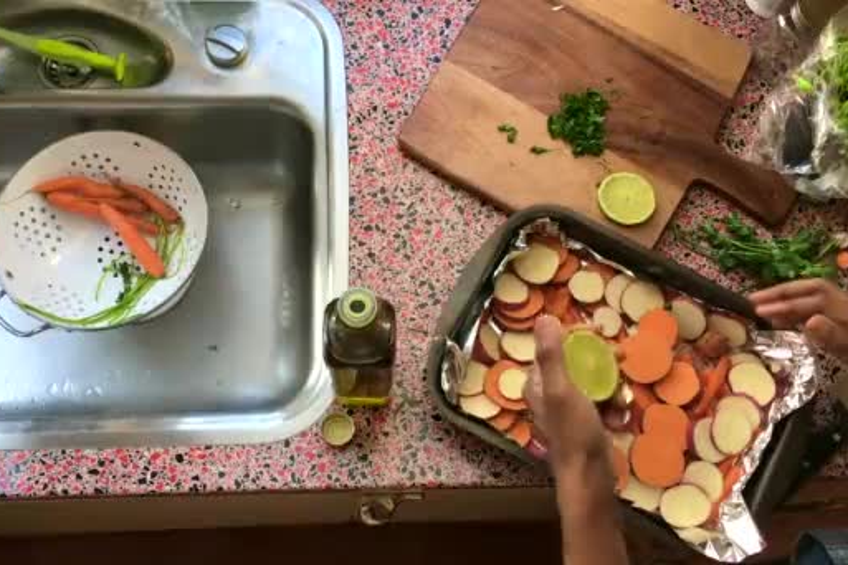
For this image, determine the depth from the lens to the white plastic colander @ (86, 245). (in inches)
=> about 55.3 inches
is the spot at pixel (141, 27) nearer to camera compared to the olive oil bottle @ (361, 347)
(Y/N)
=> N
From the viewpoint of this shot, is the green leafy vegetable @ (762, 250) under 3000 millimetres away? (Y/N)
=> Y
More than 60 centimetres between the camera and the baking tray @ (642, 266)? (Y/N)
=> Y
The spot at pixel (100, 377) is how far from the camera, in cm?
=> about 140.3 centimetres
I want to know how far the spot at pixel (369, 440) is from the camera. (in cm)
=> about 127.9 centimetres
